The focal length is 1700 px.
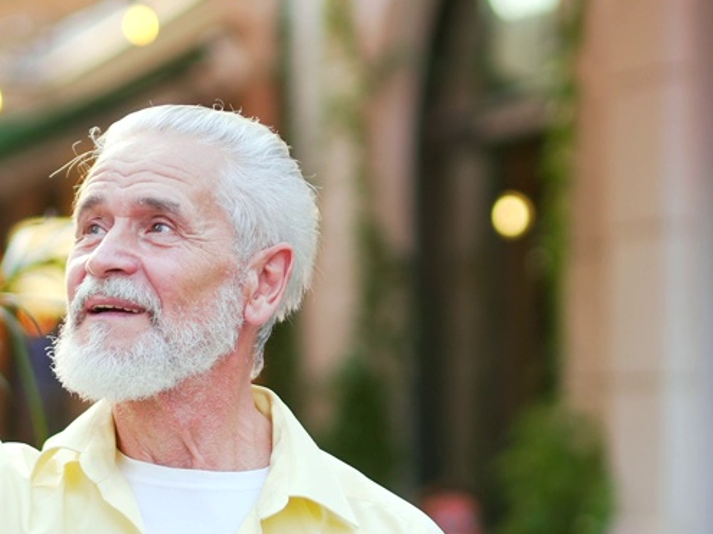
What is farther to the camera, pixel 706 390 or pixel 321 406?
pixel 321 406

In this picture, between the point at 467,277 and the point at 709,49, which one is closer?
the point at 709,49

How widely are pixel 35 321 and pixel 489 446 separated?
5342 mm

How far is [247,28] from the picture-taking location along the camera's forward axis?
10.5m

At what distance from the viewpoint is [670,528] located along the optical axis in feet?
21.7

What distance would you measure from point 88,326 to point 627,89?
4913 mm

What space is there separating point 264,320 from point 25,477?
0.42 m

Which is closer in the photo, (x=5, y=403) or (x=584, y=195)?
(x=584, y=195)

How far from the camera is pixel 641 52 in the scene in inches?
264

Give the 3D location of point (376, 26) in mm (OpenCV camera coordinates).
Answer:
(107, -1306, 9287)

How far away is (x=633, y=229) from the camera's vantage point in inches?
266

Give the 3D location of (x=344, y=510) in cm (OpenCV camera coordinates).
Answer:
(-1, 30, 211)

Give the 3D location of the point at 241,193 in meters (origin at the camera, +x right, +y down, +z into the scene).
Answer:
(-0.15, -0.10, 2.26)

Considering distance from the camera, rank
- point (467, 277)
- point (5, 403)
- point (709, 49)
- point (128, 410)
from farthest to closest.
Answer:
point (5, 403) → point (467, 277) → point (709, 49) → point (128, 410)

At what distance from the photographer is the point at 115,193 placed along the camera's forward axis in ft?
7.13

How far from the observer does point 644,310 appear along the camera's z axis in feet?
22.0

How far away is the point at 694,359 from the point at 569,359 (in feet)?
2.84

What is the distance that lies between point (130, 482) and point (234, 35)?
8.63 meters

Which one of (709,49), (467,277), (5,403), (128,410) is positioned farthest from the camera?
(5,403)

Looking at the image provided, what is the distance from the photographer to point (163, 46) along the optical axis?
11.0 metres

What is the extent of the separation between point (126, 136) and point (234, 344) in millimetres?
312

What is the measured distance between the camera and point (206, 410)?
2.20 m

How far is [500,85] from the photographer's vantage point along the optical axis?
28.4ft
